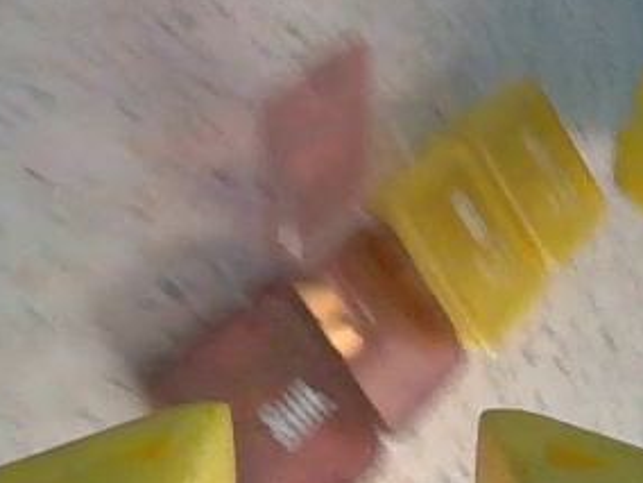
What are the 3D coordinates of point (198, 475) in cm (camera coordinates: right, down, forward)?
(-1.1, 2.0, 7.9)

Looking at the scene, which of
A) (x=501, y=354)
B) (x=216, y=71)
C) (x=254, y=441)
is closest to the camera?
(x=254, y=441)

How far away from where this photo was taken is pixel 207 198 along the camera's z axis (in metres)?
0.184

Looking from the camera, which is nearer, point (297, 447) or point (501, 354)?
point (297, 447)

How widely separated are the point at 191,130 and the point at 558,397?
117mm

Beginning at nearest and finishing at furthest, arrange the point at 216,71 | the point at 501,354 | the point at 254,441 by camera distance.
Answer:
the point at 254,441 → the point at 216,71 → the point at 501,354

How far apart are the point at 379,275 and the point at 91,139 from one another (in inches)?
2.46

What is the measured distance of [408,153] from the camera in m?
0.215

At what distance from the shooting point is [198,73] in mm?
187

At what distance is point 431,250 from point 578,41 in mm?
110

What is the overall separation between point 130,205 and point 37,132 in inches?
0.89

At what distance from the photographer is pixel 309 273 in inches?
6.69

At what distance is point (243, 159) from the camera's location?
0.190m

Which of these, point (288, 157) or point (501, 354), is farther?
point (501, 354)

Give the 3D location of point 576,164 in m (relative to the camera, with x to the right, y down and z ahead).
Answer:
(0.061, -0.019, 0.211)

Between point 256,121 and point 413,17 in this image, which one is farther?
point 413,17

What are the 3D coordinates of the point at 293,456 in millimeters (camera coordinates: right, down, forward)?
(-5, 37, 159)

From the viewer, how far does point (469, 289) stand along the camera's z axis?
18.6 cm

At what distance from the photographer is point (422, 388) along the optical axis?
0.599 ft

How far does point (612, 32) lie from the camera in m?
0.267

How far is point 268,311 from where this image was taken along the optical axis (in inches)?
6.37

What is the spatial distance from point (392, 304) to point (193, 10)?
2.99 inches
